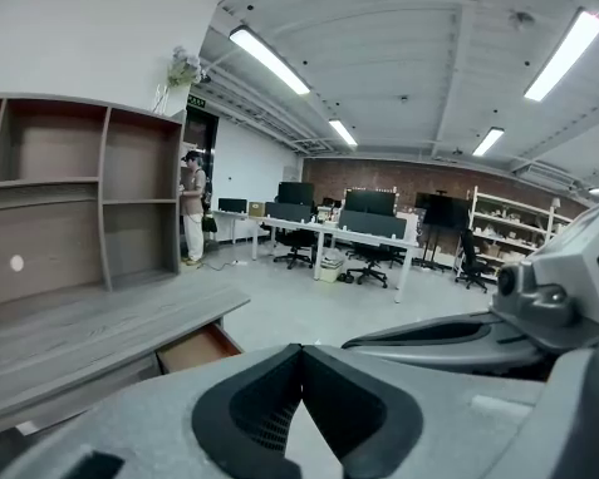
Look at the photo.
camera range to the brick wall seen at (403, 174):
441.4 cm
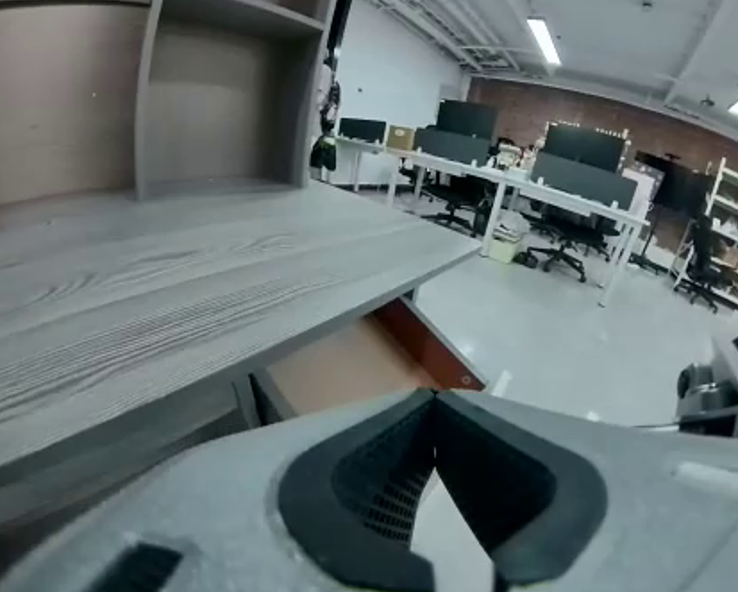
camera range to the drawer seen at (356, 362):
31.6 cm
